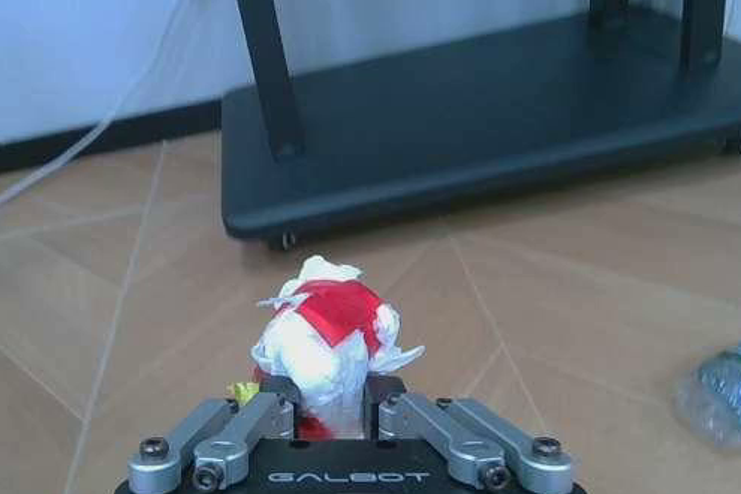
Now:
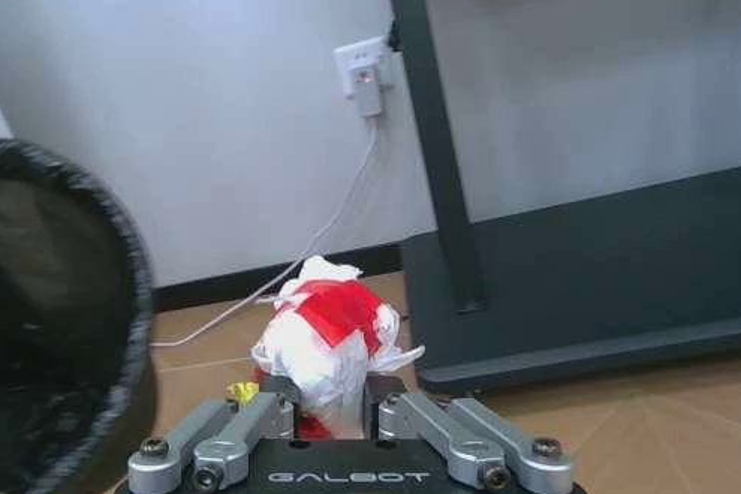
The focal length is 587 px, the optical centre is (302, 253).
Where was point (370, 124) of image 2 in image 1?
out of view
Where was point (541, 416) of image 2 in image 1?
[356, 261]
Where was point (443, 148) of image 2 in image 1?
out of view
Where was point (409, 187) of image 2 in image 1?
[231, 33]
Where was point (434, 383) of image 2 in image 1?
[246, 231]
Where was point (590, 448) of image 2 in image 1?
[401, 286]
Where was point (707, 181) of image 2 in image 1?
[527, 31]
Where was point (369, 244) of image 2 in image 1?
[189, 100]
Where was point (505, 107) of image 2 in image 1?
out of view
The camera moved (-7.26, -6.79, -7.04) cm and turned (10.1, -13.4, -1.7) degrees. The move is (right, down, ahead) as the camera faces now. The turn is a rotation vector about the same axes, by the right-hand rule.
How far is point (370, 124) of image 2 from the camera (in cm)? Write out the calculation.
Match in image 1: out of view, so can't triangulate
Depth by eye ≈ 104.1 cm
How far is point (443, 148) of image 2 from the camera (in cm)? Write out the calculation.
Match in image 1: out of view, so can't triangulate
Depth by eye ≈ 74.5 cm
